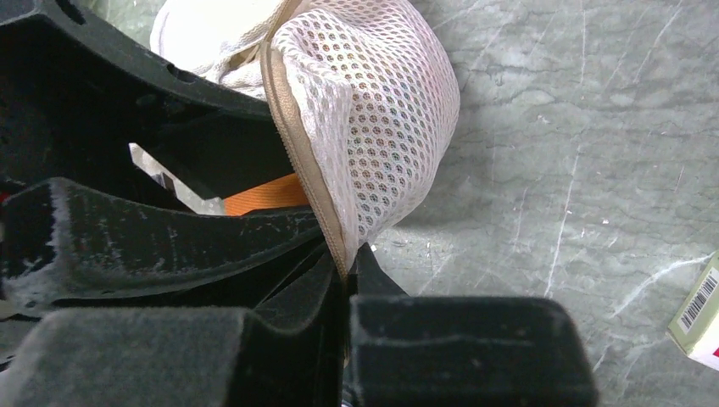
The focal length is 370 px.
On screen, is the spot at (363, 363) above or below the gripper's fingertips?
Below
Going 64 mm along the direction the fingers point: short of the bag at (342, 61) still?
Nope
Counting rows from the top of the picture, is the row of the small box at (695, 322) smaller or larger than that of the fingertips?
Larger
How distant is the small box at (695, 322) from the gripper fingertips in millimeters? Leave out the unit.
163
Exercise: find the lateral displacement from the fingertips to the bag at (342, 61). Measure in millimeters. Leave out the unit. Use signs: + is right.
-3
